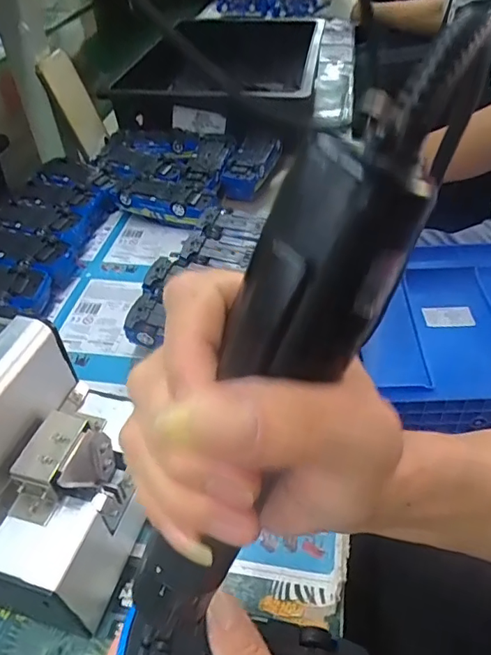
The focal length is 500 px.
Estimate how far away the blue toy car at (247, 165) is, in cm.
70.3
